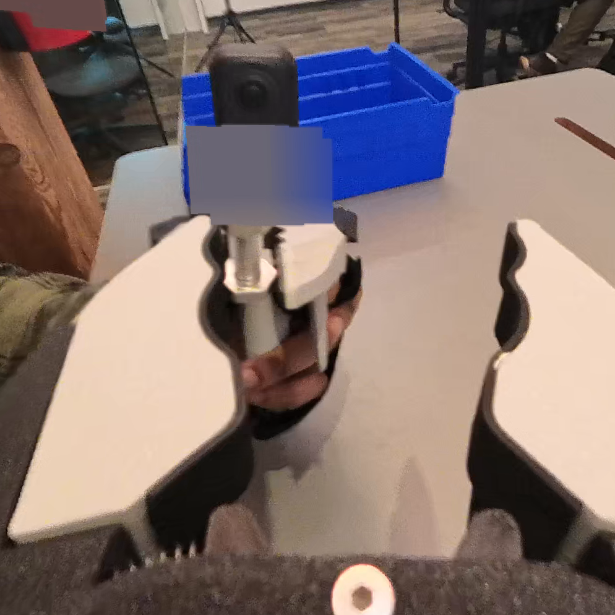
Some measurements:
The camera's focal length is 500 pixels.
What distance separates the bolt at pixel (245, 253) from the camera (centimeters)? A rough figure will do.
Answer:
16 cm
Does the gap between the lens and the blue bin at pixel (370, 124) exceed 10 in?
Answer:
Yes
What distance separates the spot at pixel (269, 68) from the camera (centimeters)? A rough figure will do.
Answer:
24 cm
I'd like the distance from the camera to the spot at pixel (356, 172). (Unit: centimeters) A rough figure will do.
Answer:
52 cm
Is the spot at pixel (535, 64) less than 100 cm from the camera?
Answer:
No
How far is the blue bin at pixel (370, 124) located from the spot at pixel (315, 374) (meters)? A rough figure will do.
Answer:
0.31 m
